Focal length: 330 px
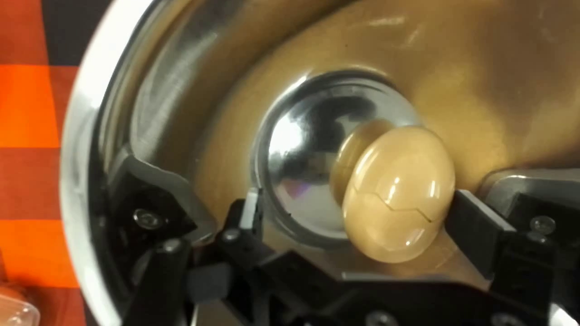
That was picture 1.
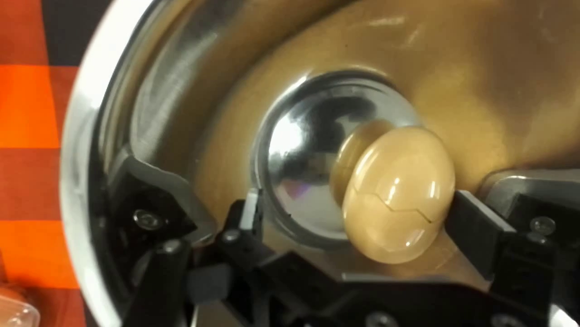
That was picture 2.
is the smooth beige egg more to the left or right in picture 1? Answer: Right
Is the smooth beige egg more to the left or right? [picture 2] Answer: Right
